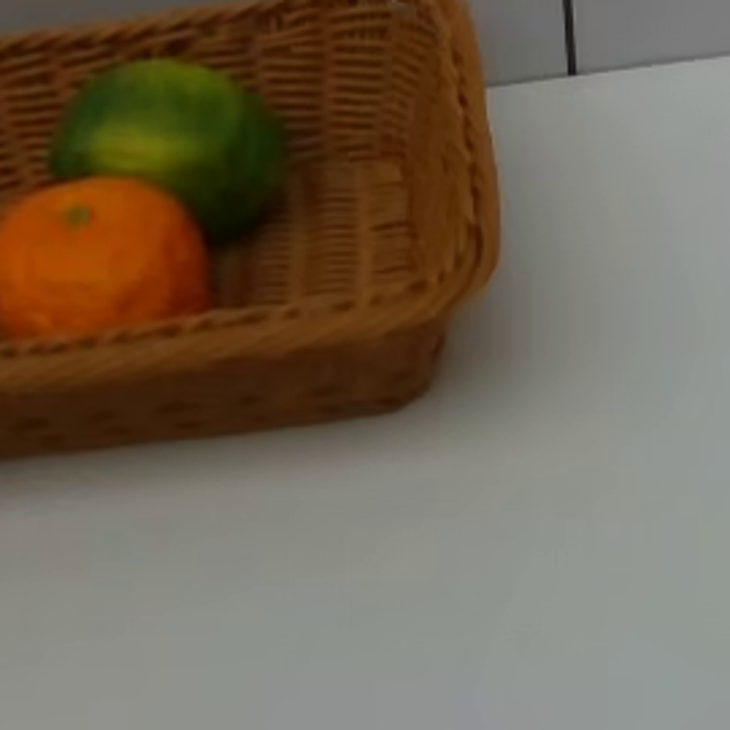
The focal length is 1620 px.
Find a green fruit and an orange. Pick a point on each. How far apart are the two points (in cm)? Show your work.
Green fruit: at (174, 125), depth: about 56.6 cm
Orange: at (90, 255), depth: about 52.0 cm
Offset across the image: about 5.5 cm
Depth offset = 56.6 - 52.0 = 4.6 cm
Distance = sqrt(offset across the image^2 + depth offset^2) = sqrt(5.5^2 + 4.6^2) = 7.2 cm
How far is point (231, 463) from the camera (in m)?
0.544
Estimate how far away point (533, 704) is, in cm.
46.2
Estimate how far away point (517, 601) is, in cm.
48.8
